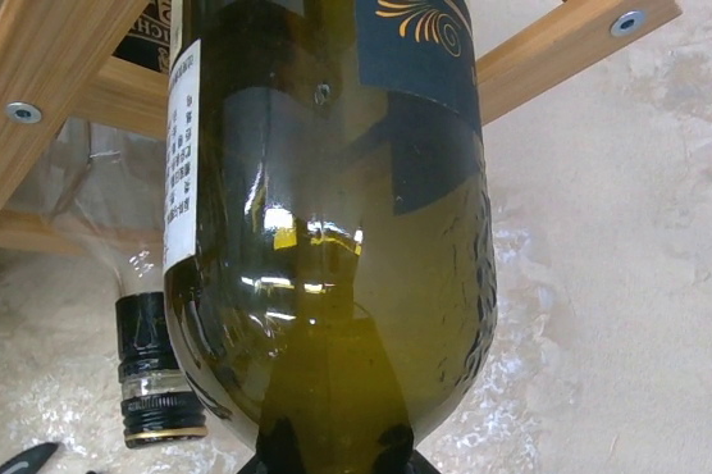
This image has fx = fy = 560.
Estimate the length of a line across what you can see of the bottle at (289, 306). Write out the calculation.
True size ≈ 6.5 cm
Endpoints: (168, 306), (494, 306)
Size in the image = 494 − 168 = 326 px
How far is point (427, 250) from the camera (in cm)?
10.0
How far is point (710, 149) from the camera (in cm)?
29.9
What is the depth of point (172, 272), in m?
0.107
